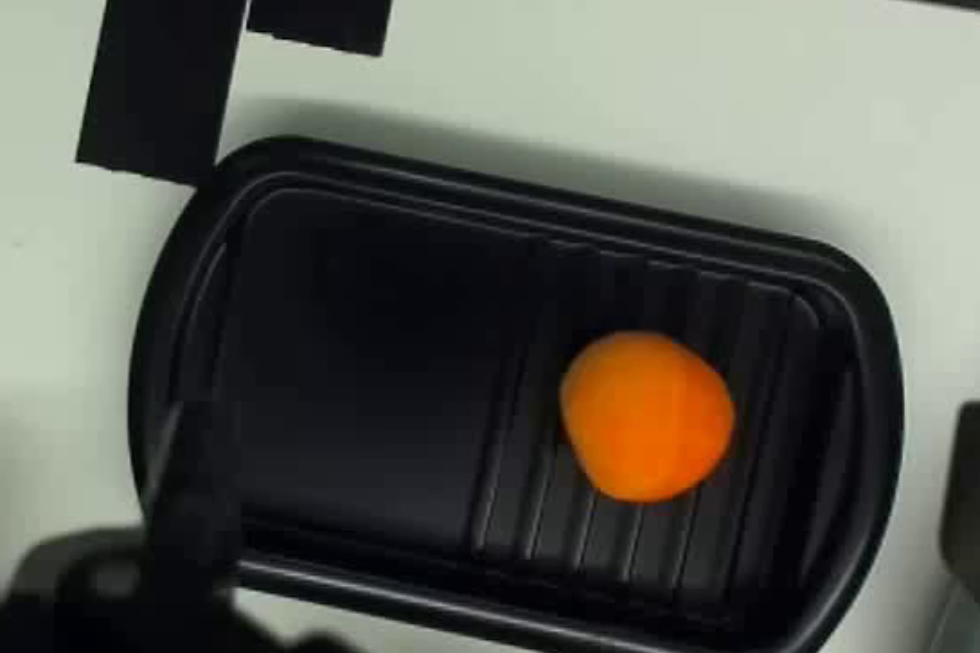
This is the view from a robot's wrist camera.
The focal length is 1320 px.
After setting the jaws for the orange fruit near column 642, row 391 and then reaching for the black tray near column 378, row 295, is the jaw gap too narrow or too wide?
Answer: too narrow
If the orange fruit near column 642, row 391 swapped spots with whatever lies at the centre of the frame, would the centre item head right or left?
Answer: right
